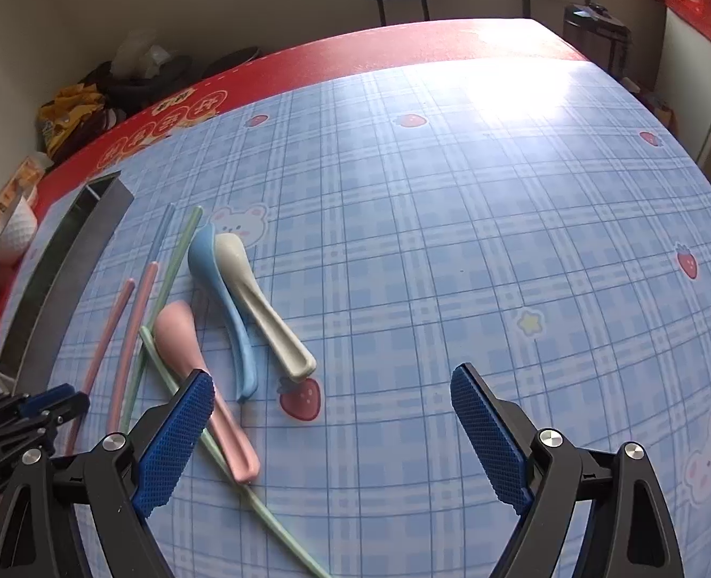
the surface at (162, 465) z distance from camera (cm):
6.8
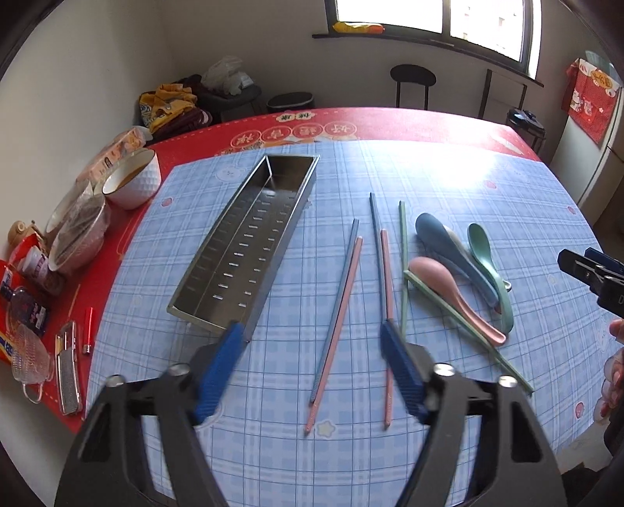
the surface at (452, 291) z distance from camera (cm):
22.5
